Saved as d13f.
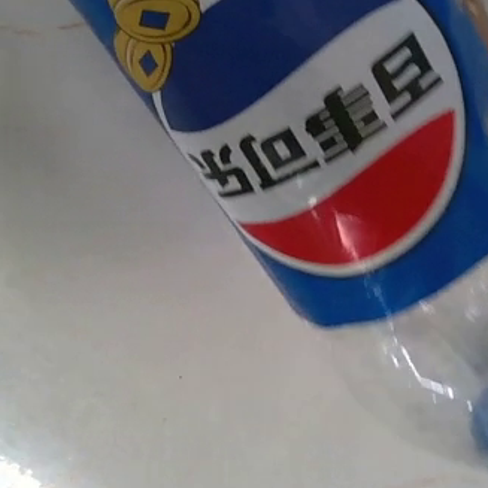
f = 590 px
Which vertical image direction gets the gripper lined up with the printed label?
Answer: up
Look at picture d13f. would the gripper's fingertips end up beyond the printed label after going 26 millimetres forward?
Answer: yep
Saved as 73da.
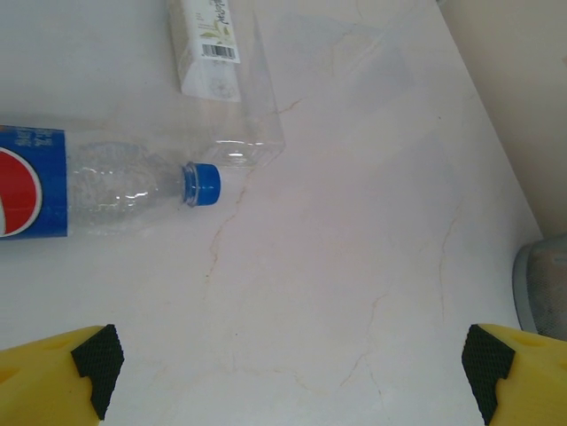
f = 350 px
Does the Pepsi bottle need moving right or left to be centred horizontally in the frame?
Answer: right
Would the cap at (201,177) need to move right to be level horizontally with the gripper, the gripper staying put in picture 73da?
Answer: yep
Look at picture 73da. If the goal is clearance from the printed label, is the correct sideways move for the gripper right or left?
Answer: right
